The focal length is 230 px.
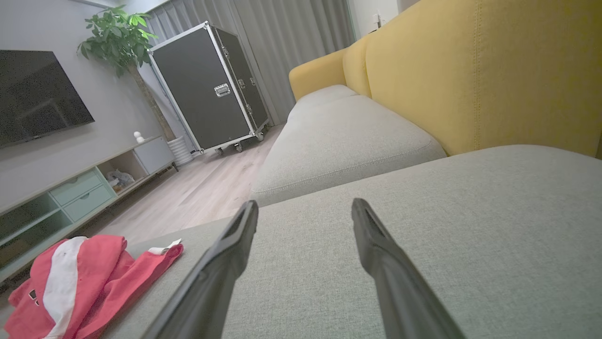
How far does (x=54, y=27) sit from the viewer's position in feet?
7.046

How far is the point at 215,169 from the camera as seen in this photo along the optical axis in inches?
94.92

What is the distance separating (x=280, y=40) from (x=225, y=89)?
131.0cm

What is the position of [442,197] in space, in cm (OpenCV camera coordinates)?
(19.0, 1.3, 31.1)

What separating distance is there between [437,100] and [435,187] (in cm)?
38.1

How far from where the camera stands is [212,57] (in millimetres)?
2285

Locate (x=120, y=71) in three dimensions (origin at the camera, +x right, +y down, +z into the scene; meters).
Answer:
(-2.240, -1.442, 2.782)

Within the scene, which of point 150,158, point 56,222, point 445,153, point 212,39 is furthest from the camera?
point 150,158

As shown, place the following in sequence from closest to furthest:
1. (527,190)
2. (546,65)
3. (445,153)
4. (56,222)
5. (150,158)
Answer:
(527,190) < (546,65) < (445,153) < (56,222) < (150,158)

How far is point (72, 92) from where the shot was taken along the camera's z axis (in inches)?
83.48

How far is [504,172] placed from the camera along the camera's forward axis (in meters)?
0.329

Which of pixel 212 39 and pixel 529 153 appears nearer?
pixel 529 153

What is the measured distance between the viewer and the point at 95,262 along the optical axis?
36.8cm

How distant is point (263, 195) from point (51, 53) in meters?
2.874

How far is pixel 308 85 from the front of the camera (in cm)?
259.6

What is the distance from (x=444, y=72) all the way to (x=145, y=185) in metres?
3.291

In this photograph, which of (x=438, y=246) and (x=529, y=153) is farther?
(x=529, y=153)

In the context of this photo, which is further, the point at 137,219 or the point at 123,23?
the point at 123,23

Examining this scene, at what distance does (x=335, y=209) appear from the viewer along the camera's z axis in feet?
1.200

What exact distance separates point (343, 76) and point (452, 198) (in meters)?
2.515

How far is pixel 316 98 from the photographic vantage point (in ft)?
6.463

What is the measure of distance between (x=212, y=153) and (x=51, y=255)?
3.013 meters

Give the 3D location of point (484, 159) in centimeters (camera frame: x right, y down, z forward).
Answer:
(30.5, -4.8, 38.2)
